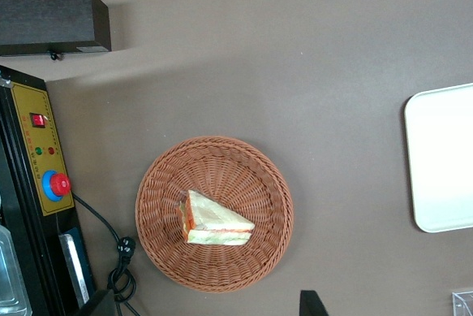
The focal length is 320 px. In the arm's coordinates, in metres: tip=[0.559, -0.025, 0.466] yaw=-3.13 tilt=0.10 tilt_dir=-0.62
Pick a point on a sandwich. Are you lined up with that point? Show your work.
Sandwich: at (214, 223)
Going straight down, the gripper lands at: (244, 196)
Gap right in the image ~ -0.045 m
Gap up in the image ~ -0.035 m
Image right, in the arm's axes = (cos(yaw), sin(yaw)) = (cos(-3.13), sin(-3.13)) = (-1.000, -0.012)
Image up, in the arm's axes = (-sin(yaw), cos(yaw)) = (0.012, -1.000)
Move = gap right * image right + gap up * image up = -0.045 * (-1.000, -0.012) + (-0.035) * (0.012, -1.000) = (0.045, 0.036) m
Target = tip + move = (0.559, -0.025) + (0.045, 0.036) = (0.604, 0.011) m
Length of the move = sqrt(0.045**2 + 0.036**2) = 0.058 m
Lined up (within 0.02 m)? 0.058 >= 0.02, so no
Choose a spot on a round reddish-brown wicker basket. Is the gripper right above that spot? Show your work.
Round reddish-brown wicker basket: at (247, 166)
Going straight down, the gripper lands at: (244, 196)
Gap right in the image ~ 0.007 m
Gap up in the image ~ 0.058 m
Image right, in the arm's axes = (cos(yaw), sin(yaw)) = (cos(-3.13), sin(-3.13)) = (-1.000, -0.012)
Image up, in the arm's axes = (-sin(yaw), cos(yaw)) = (0.012, -1.000)
Move = gap right * image right + gap up * image up = 0.007 * (-1.000, -0.012) + 0.058 * (0.012, -1.000) = (-0.006, -0.058) m
Target = tip + move = (0.559, -0.025) + (-0.006, -0.058) = (0.553, -0.083) m
Length of the move = sqrt((-0.006)**2 + (-0.058)**2) = 0.058 m
Lined up (within 0.02 m)? 0.058 >= 0.02, so no
